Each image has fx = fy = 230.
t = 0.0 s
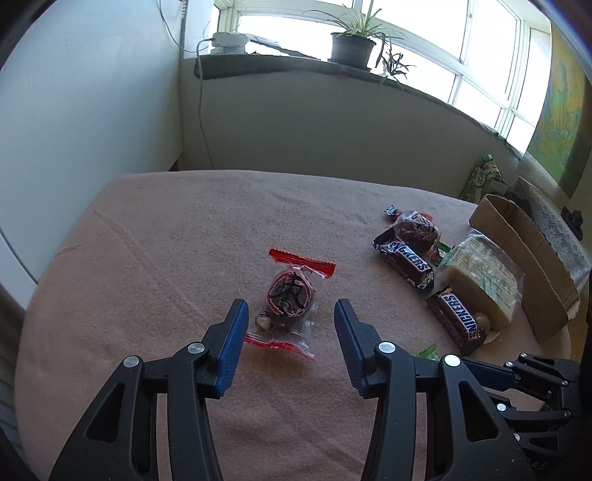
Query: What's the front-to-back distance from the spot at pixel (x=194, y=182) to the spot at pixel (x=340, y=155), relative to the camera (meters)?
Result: 0.411
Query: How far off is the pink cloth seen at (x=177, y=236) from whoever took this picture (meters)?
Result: 0.212
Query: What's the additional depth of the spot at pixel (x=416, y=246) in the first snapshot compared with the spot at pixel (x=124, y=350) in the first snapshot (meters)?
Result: 0.114
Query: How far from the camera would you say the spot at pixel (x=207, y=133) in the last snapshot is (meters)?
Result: 0.597
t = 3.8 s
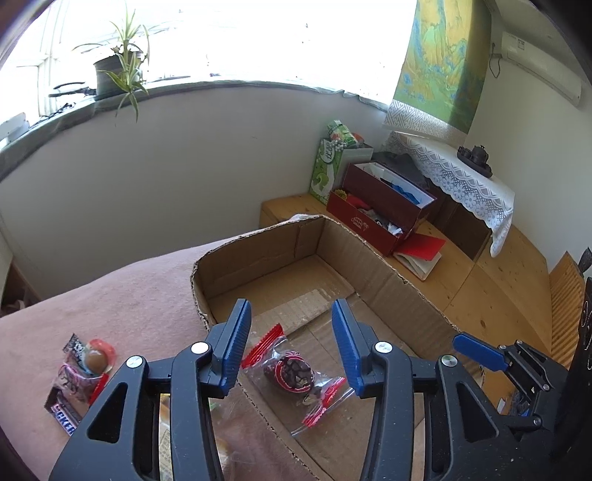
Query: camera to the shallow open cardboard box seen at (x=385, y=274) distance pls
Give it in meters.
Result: 0.220
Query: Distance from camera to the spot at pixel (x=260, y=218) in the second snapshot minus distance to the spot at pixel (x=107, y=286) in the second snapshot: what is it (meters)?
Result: 0.652
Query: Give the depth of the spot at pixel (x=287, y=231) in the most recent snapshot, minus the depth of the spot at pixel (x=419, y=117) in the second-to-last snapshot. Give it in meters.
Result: -0.351
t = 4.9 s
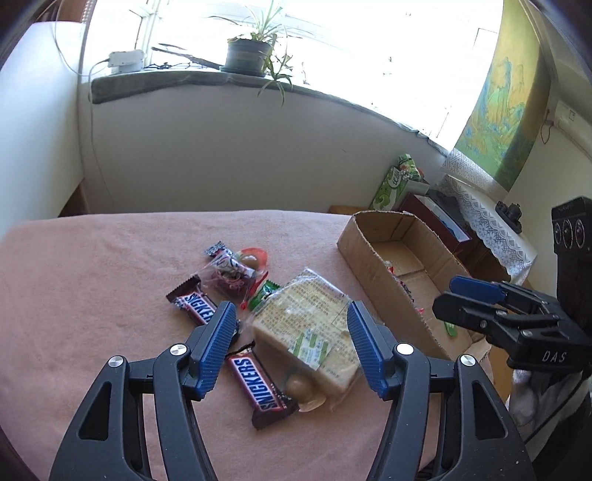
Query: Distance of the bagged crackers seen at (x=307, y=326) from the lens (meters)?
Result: 0.192
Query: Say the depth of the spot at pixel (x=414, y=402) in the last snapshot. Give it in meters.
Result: 0.048
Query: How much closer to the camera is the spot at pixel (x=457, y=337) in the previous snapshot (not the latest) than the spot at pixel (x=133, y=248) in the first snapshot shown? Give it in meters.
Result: 0.048
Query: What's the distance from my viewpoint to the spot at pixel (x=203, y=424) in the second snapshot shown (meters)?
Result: 0.042
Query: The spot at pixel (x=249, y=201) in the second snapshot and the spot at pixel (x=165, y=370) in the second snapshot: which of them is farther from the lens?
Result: spot at pixel (x=249, y=201) in the second snapshot
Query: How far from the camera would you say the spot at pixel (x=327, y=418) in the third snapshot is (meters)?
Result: 0.161
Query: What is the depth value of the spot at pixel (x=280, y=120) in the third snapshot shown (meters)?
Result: 0.613
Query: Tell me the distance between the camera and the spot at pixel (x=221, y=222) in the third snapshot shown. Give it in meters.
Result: 0.315
